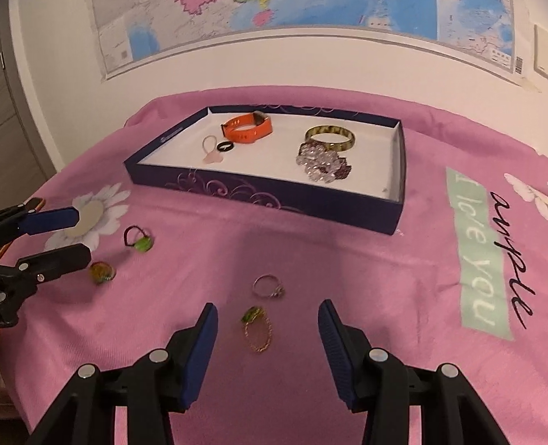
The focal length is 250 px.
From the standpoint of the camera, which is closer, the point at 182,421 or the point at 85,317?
the point at 182,421

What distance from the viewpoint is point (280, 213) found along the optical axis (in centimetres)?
21.1

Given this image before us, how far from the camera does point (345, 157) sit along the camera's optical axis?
25.2 cm

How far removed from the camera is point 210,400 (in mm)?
105

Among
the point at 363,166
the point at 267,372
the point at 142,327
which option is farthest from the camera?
the point at 363,166

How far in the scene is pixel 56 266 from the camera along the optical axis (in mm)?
113

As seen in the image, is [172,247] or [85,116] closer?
[172,247]

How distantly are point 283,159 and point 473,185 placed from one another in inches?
8.72

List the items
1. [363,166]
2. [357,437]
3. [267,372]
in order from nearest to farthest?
[357,437], [267,372], [363,166]

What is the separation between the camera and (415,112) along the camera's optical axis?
321mm

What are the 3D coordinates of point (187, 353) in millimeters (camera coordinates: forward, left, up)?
(75, 30, -45)

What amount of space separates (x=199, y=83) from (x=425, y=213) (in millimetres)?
490

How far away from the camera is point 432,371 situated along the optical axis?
6.3 centimetres

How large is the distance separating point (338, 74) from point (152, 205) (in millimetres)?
345

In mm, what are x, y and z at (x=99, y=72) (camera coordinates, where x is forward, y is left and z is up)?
(522, 515, 473)

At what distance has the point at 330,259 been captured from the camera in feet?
0.562

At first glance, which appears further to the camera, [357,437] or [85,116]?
[85,116]

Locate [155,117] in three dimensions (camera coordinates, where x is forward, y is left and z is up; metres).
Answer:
(0.517, 0.278, 0.257)

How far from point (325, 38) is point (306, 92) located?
10.4cm

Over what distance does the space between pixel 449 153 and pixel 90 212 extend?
1.510 ft

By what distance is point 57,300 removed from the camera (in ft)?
0.512

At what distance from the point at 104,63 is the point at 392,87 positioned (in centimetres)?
73.3

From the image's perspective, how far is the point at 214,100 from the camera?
0.452 metres
